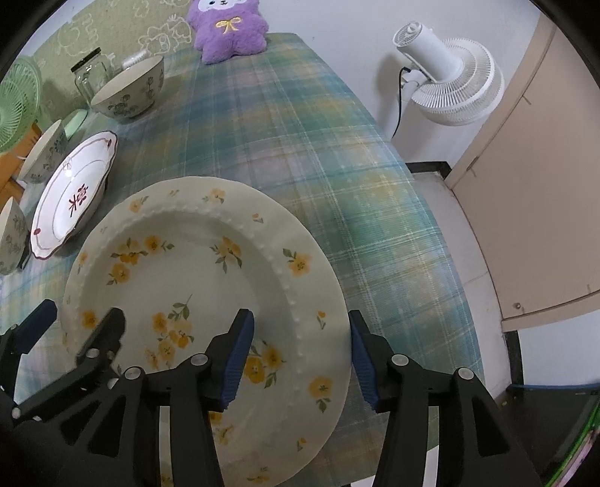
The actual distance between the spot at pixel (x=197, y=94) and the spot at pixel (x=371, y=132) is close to 237 mm.
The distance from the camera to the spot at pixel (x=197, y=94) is 240 mm.
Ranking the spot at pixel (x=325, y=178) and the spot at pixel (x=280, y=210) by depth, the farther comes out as the spot at pixel (x=325, y=178).
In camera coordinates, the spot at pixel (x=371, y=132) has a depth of 205 mm.
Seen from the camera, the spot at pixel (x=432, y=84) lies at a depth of 366 mm.
